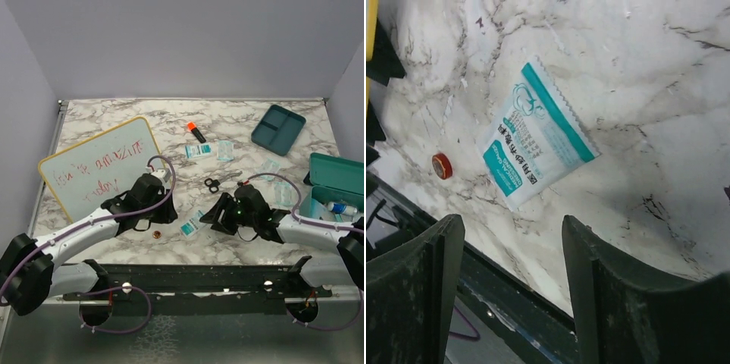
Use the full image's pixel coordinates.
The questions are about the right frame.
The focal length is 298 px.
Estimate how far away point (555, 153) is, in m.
0.167
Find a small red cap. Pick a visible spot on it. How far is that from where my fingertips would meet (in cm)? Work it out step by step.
Where the fingertips would meet: at (511, 223), depth ≈ 14.9 cm
Small red cap: at (441, 166), depth ≈ 28.4 cm
Forward = object depth - fingertip depth = 28.4 - 14.9 = 13.5 cm
Right of the fingertips ≈ -7.2 cm
Down from the fingertips ≈ -3.6 cm
Distance = √(forward² + right² + down²) = √(13.5² + (-7.2)² + (-3.6)²) = 15.7 cm
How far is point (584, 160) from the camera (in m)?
0.153
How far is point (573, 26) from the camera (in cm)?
12.6
